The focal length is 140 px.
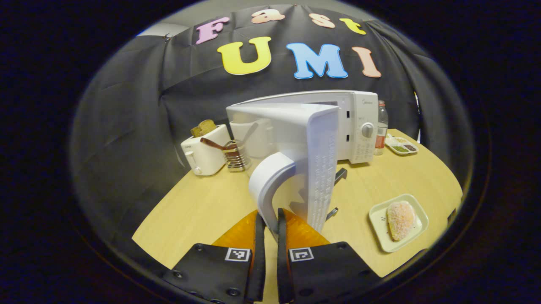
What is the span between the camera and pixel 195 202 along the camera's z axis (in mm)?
367

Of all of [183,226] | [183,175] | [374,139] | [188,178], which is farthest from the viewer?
[183,175]

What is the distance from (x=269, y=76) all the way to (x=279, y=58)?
16.1 cm

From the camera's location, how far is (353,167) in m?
0.397

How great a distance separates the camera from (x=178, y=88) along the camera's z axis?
26.04 inches

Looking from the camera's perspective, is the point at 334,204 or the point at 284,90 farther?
the point at 284,90

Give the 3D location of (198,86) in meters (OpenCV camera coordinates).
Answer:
(-0.462, -0.490, 0.677)

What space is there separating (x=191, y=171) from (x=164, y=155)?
0.403m

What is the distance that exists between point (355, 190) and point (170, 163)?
1.061 meters

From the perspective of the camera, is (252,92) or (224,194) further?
(252,92)

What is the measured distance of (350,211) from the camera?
0.255 m

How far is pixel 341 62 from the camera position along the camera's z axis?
598 millimetres

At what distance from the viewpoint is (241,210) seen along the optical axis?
32.8cm

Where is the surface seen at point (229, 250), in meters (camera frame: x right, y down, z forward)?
(-0.025, 0.069, 0.061)

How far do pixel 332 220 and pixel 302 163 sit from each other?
25.3 centimetres

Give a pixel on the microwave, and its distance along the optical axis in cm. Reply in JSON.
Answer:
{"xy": [355, 122], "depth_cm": 31.1}

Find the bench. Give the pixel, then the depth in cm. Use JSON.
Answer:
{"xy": [198, 211], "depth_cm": 33.3}

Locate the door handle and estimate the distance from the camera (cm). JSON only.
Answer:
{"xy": [270, 177], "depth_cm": 10.0}

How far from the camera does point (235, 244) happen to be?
0.239 ft

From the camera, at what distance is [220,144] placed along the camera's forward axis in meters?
0.563
